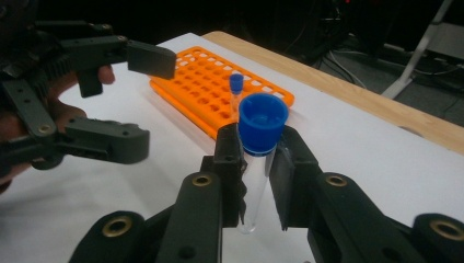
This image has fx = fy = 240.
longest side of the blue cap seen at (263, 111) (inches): 0.7
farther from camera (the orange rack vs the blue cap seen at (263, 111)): orange rack
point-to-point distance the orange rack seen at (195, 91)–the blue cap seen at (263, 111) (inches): 12.1
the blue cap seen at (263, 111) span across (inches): 0.5
